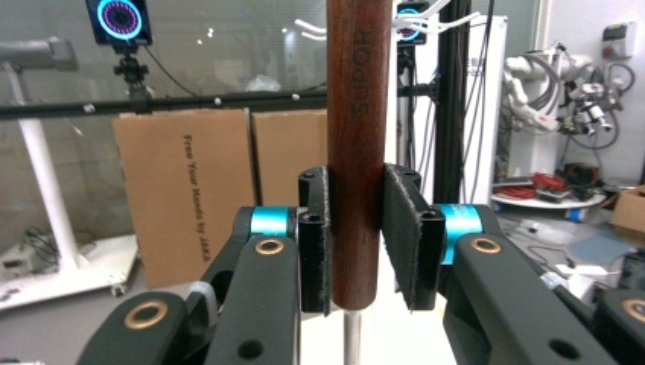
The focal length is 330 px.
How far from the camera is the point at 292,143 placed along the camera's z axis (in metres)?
1.908

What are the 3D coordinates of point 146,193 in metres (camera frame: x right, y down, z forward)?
(-0.922, 0.060, 1.724)

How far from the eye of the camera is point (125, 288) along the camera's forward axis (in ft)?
6.040

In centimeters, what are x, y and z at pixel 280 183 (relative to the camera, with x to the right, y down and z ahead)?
(-24.6, 0.4, 194.2)

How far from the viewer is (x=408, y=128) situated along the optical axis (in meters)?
1.338

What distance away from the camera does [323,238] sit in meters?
0.078

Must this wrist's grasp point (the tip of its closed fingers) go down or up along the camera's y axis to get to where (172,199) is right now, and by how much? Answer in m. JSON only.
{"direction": "down", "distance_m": 0.086}

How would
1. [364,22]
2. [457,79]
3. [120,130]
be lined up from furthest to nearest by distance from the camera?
1. [120,130]
2. [457,79]
3. [364,22]

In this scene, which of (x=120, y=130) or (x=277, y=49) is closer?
(x=120, y=130)

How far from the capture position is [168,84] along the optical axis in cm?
236.8

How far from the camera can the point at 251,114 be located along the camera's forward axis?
192.6 centimetres

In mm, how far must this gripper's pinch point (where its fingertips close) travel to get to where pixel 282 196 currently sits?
1873

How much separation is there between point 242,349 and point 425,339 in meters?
0.527

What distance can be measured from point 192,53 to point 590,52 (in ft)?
10.431

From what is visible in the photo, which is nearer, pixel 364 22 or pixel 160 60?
pixel 364 22

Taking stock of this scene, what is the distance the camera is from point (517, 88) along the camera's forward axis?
2.416m

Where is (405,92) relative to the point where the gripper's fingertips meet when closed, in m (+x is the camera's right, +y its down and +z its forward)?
(0.301, -0.347, 1.121)

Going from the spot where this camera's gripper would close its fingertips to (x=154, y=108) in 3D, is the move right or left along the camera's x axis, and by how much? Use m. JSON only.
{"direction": "left", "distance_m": 0.521}

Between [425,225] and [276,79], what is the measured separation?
2.702m

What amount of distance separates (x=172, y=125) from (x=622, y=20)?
132.91 inches

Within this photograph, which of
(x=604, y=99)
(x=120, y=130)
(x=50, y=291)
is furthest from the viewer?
(x=604, y=99)

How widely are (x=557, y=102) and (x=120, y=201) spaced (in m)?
3.397

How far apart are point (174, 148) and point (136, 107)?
781mm

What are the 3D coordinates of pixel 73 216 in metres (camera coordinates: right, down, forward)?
(-1.764, 0.243, 2.319)

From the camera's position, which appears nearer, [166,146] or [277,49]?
[166,146]

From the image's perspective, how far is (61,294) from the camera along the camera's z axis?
5.651 ft

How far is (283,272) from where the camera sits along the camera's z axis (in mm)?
63
